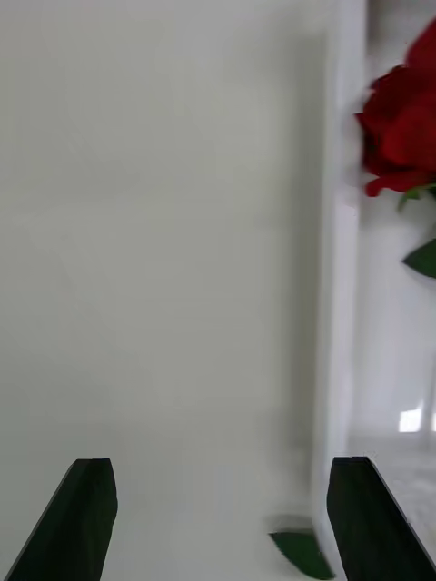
the point at column 28, row 454 vs the point at column 395, row 359 farther:
The point at column 28, row 454.
the point at column 206, row 113 distance from lens:
231 mm.
the point at column 206, row 113 → the point at column 340, row 285 length:
143 mm.
